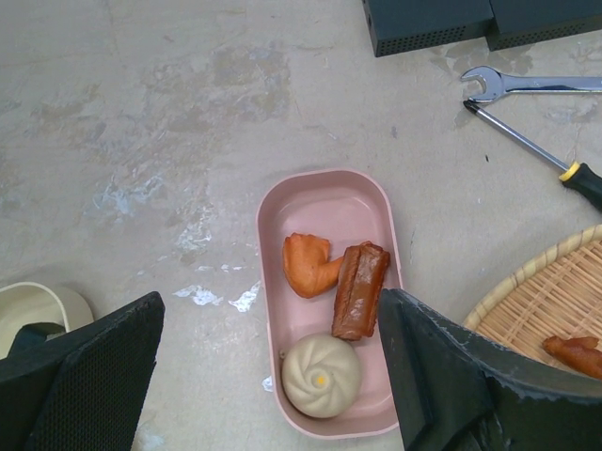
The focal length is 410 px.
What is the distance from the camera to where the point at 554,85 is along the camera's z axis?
1.128ft

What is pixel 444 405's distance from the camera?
96 mm

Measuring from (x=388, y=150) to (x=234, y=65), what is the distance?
167 mm

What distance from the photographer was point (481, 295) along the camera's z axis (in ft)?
1.043

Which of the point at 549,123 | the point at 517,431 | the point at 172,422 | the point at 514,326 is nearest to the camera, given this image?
the point at 517,431

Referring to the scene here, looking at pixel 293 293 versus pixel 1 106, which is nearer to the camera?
pixel 293 293

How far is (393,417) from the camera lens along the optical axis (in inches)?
11.26

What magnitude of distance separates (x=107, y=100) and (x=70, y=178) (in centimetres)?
8.4

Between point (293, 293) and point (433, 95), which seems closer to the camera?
point (293, 293)

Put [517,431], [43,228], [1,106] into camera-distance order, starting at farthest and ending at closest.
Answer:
1. [1,106]
2. [43,228]
3. [517,431]

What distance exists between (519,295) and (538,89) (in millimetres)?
181

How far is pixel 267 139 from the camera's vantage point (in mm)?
362

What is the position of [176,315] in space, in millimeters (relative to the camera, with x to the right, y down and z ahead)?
(-105, 75, 337)

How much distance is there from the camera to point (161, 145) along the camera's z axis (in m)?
0.371

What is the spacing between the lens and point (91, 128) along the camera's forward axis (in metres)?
0.382

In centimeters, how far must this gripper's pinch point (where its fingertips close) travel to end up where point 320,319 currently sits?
18.2

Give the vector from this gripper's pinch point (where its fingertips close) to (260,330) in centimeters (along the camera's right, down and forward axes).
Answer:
(-2.5, 6.0, 18.0)

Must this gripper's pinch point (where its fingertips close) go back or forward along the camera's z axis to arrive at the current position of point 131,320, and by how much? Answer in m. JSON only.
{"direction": "back", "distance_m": 0.032}

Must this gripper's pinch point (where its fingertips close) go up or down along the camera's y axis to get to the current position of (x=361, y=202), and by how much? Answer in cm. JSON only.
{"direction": "up", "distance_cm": 4.5}

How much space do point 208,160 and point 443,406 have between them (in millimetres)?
309

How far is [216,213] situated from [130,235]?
80 millimetres

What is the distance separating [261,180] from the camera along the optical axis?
355mm

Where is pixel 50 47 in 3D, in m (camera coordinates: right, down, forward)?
(-0.255, -0.181, 0.406)

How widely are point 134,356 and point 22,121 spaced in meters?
0.380

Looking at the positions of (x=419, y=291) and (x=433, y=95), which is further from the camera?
(x=433, y=95)

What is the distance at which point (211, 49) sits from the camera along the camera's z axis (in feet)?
1.271

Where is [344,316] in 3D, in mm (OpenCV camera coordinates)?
(32, 67, 298)
